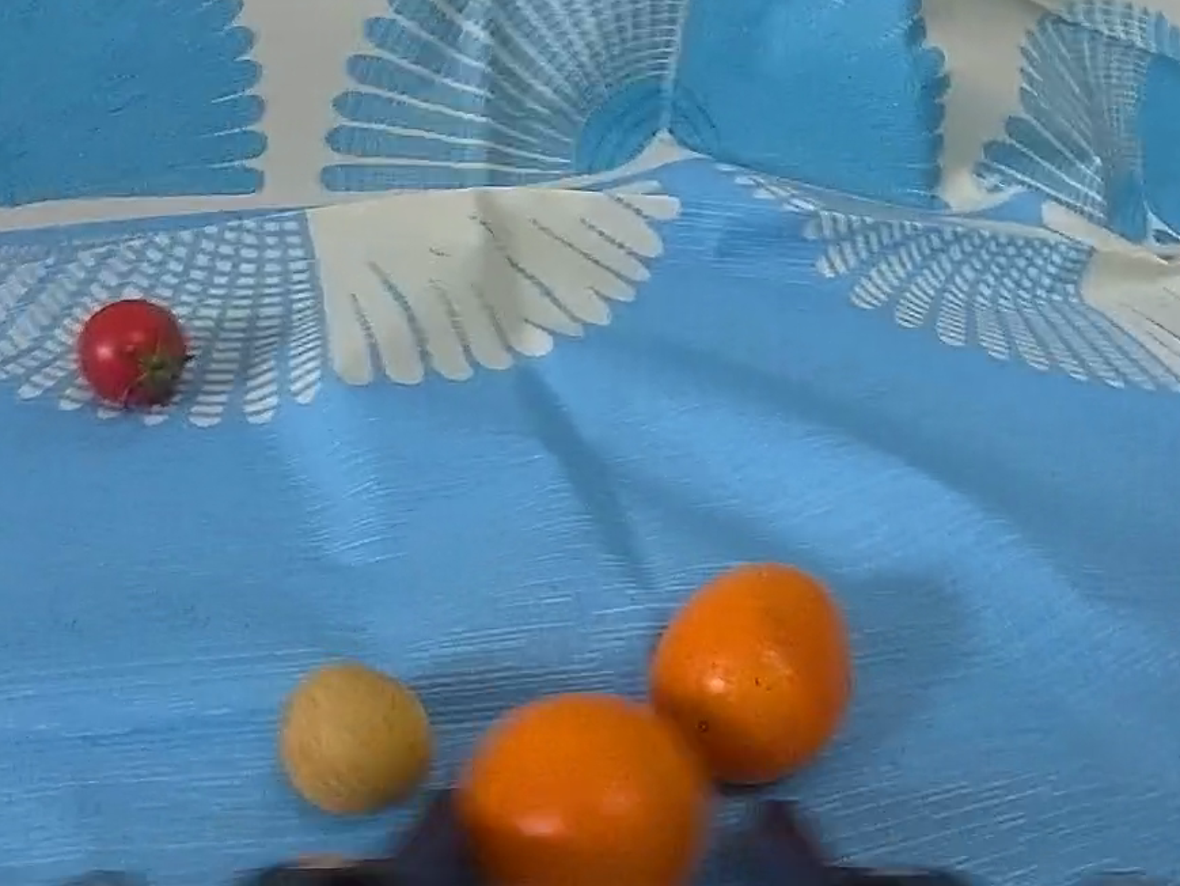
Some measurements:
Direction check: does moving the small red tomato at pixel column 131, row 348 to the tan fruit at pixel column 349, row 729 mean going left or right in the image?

right

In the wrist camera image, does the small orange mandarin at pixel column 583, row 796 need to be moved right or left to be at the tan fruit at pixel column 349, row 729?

left

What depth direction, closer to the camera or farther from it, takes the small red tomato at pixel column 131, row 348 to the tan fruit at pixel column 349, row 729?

closer

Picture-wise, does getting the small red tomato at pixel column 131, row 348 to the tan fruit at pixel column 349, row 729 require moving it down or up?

down

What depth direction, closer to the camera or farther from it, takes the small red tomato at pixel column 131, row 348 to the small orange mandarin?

closer

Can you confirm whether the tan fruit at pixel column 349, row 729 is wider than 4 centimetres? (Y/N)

N

